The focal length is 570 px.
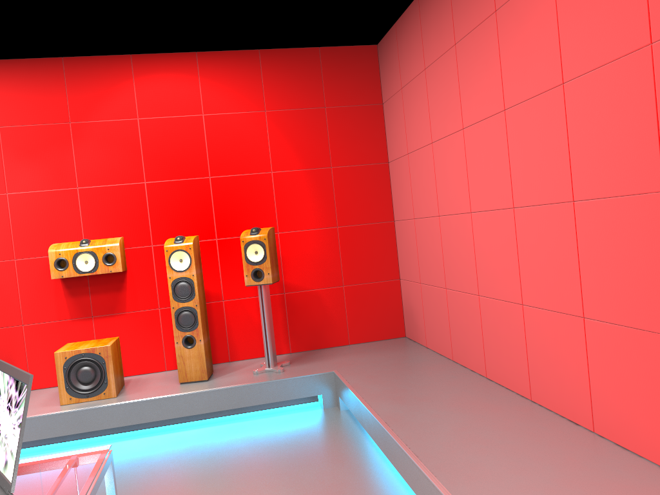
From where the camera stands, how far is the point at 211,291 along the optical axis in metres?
4.59

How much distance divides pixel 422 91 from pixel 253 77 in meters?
1.46

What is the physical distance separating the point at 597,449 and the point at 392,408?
3.48 ft

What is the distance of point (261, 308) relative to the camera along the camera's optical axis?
4166 mm

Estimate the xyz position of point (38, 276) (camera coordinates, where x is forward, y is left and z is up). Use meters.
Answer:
(4.34, 2.21, -0.22)

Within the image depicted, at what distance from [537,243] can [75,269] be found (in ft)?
10.5

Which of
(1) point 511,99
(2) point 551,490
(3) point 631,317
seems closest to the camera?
(2) point 551,490

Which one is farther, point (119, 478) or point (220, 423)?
point (220, 423)

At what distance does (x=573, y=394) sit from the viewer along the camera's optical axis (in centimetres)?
258

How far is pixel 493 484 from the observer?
6.86ft

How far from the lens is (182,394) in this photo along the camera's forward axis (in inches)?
149

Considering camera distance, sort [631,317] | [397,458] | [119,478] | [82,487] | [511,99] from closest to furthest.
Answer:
[82,487] < [631,317] < [397,458] < [511,99] < [119,478]

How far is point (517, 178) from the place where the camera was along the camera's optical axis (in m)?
2.86

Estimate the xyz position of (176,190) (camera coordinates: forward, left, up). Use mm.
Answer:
(4528, 1218, 452)

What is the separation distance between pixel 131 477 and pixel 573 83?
2.95 metres

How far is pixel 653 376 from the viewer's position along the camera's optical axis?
2.08 meters

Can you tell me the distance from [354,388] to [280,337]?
1.31m

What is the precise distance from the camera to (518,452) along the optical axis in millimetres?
2341

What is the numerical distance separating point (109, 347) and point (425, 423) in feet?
7.35

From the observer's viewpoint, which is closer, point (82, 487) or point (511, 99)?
point (82, 487)

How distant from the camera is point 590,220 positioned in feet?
7.66

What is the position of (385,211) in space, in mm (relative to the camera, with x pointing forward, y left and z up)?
(4865, -475, 310)

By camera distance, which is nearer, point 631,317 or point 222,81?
point 631,317
